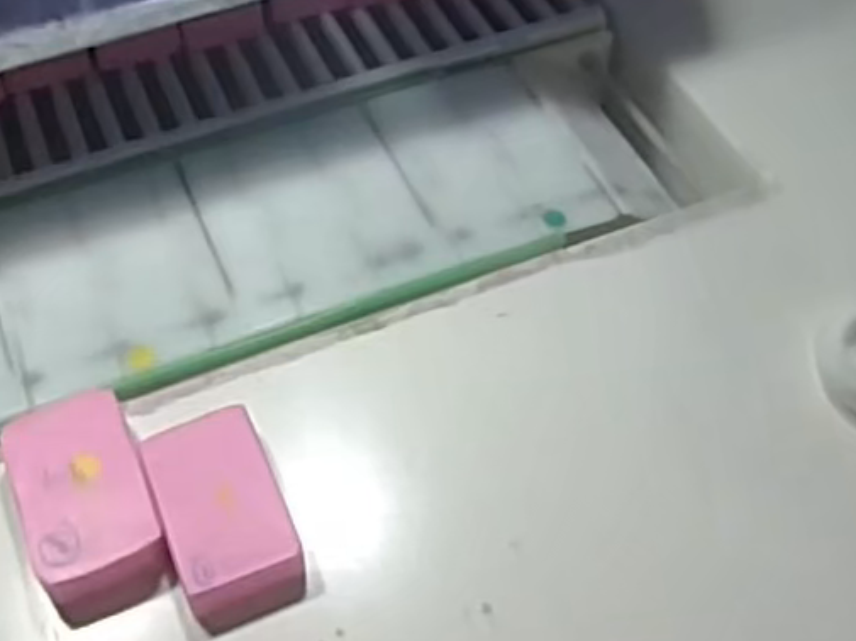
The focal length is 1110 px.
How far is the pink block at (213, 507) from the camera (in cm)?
40.4
